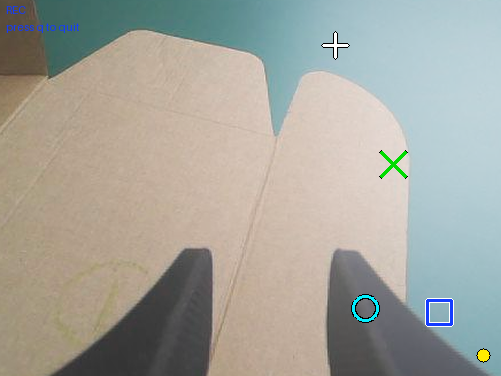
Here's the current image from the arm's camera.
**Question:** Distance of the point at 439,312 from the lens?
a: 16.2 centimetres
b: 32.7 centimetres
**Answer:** b

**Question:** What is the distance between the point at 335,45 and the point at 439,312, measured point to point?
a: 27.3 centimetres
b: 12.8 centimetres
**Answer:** a

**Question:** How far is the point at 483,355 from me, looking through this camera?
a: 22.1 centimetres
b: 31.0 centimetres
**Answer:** b

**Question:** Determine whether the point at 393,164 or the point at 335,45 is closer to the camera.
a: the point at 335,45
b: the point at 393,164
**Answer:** b

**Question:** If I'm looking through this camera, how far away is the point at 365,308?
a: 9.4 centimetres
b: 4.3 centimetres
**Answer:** a

